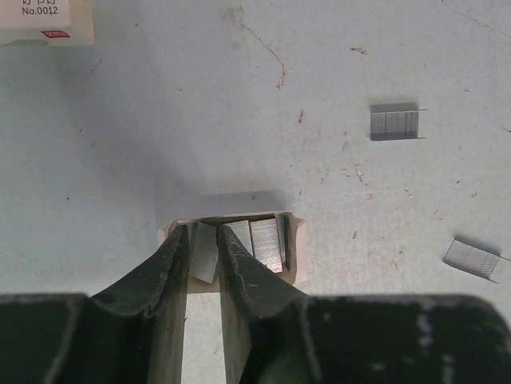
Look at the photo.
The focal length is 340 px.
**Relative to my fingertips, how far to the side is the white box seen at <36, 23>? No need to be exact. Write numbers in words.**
Left six centimetres.

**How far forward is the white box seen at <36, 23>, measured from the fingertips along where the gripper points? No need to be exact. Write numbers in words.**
Four centimetres.

